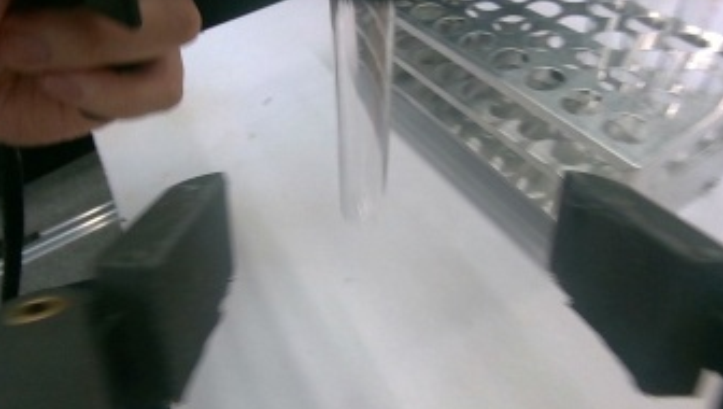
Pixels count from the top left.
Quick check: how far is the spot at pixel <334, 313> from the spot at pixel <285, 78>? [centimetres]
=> The real-world distance between the spot at pixel <334, 313> and the spot at pixel <285, 78> is approximately 22.0 centimetres.
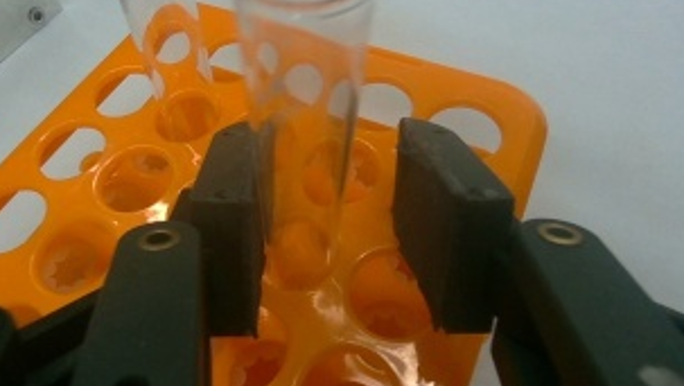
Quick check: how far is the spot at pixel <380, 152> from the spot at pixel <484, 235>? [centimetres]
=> The real-world distance between the spot at pixel <380, 152> and the spot at pixel <484, 235> is approximately 4.7 centimetres.
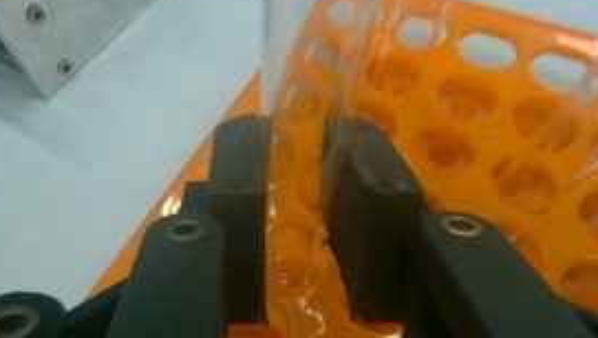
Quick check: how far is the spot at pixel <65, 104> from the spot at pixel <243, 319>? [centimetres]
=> The real-world distance between the spot at pixel <65, 104> and the spot at pixel <243, 319> is approximately 17.2 centimetres.
